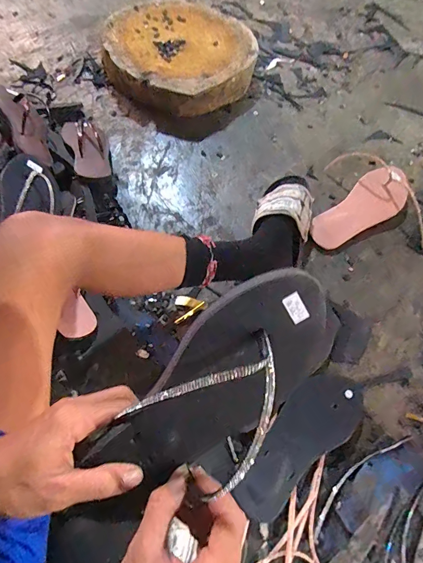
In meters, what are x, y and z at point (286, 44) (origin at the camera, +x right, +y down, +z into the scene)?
(0.203, -0.648, 0.984)

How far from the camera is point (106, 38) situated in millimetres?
816

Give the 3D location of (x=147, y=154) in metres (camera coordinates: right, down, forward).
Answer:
(-0.139, -0.277, 0.781)

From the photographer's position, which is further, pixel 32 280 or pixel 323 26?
pixel 323 26

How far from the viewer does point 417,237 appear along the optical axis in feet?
2.399

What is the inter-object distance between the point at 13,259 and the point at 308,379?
0.461m

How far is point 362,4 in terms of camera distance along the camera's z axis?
40.92 inches

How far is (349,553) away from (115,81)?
100.2cm

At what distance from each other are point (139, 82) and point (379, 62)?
63.6cm

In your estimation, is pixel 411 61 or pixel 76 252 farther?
pixel 411 61

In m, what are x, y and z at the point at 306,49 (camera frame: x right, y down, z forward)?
(0.257, -0.630, 0.979)

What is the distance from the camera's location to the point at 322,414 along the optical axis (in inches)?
22.60

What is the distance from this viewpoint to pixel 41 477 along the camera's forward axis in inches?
10.17

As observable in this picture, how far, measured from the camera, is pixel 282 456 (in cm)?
54.4

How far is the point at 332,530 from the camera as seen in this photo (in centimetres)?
52.3

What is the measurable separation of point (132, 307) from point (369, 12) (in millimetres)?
1071

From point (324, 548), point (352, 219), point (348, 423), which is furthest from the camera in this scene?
point (352, 219)

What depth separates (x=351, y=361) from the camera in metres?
0.628

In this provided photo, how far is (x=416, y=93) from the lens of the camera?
2.975ft

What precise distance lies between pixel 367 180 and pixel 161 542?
70.3 centimetres

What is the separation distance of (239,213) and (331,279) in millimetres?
219

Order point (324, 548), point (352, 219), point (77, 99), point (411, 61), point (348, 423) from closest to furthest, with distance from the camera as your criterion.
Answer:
point (324, 548)
point (348, 423)
point (352, 219)
point (77, 99)
point (411, 61)

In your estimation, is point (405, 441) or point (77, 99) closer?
point (405, 441)
